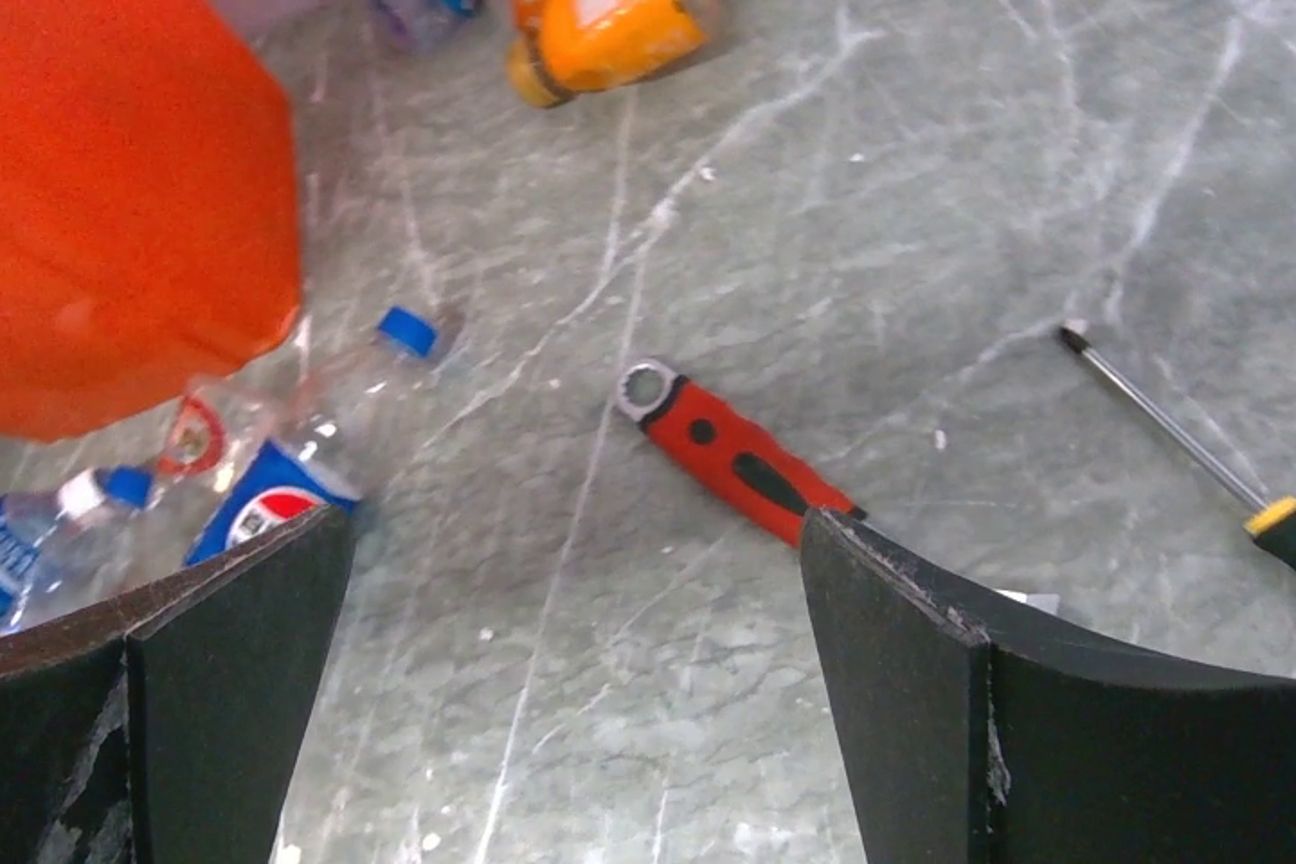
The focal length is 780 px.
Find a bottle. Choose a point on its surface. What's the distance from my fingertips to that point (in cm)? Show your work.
Where the fingertips would meet: pixel (574, 526), depth ≈ 14.9 cm
Bottle: pixel (328, 458), depth ≈ 39.6 cm
Ahead = object depth - fingertip depth = 39.6 - 14.9 = 24.7 cm
Right of the fingertips ≈ -13.4 cm
Down from the fingertips ≈ -0.4 cm
Straight-line distance = √(ahead² + right² + down²) = √(24.7² + (-13.4)² + (-0.4)²) = 28.1 cm
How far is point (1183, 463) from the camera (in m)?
0.30
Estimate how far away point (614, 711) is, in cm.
34.6
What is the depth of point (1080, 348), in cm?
32.7
